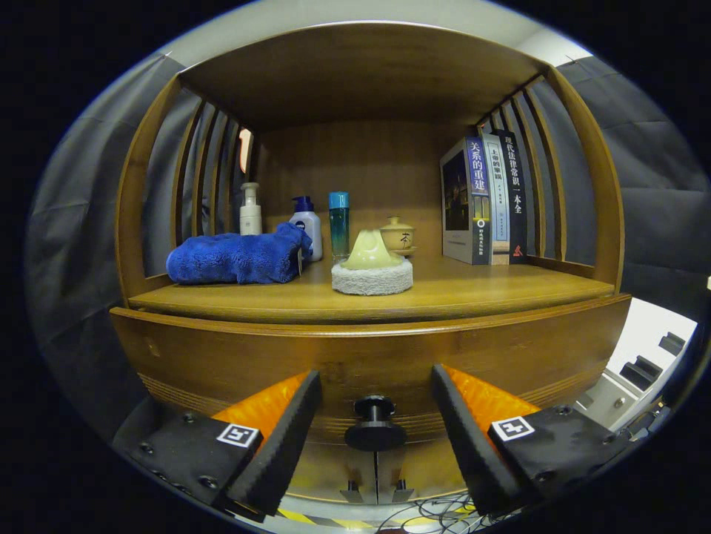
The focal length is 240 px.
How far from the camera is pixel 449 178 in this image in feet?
1.38

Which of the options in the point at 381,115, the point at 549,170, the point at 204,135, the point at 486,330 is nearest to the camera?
the point at 486,330

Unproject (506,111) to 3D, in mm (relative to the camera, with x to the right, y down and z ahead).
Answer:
(293, -365, 299)

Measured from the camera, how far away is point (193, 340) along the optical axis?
0.493 feet

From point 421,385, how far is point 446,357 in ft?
0.10

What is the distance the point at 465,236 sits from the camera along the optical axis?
365 millimetres

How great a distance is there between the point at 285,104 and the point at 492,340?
0.63 meters

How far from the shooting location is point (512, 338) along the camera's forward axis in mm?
136

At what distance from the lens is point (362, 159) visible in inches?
20.21

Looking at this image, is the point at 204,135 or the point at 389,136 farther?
the point at 389,136

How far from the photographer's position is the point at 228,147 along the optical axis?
41.1 cm

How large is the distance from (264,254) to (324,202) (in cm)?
32.1

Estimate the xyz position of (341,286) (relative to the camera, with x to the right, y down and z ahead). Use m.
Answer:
(-0.012, 0.019, 0.205)

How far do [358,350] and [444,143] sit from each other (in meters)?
0.57

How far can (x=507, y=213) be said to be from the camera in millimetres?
316

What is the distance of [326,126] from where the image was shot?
1.645 ft

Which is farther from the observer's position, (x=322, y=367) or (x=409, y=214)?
(x=409, y=214)

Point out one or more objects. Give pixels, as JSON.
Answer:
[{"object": "countertop", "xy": [486, 289]}]
